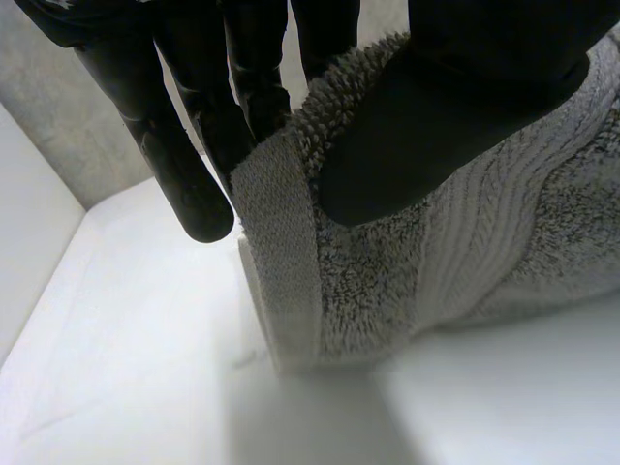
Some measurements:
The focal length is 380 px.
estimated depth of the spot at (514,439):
0.216 metres
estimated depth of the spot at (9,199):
0.535 metres
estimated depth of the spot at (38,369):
0.383 metres
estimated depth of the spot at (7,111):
0.627 metres
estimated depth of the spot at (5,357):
0.415 metres
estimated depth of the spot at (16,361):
0.406 metres
